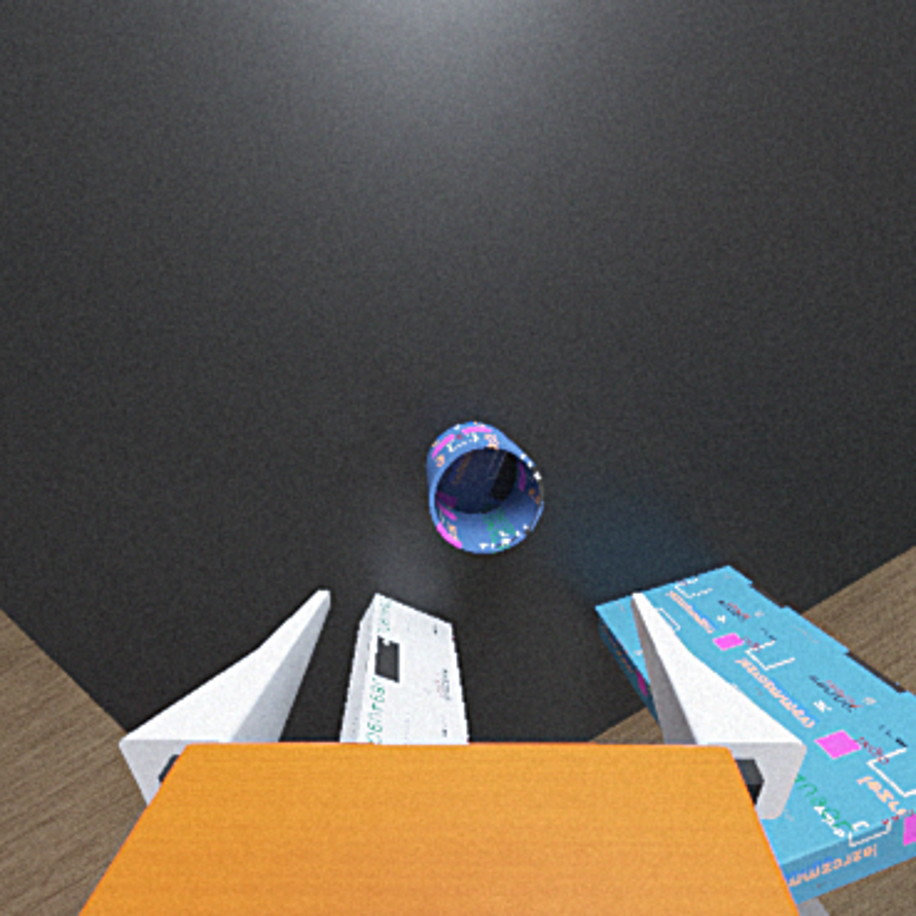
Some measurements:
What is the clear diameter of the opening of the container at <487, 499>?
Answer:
Around 1.9in.
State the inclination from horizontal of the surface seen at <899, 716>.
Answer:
Around 90°.
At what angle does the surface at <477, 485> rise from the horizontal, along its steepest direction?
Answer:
Around 0°.
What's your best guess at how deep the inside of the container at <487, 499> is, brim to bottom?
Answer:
Around 2.0in.
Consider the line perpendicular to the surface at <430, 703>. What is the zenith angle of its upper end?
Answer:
Around 90°.
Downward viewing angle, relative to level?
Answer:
Around 77°.
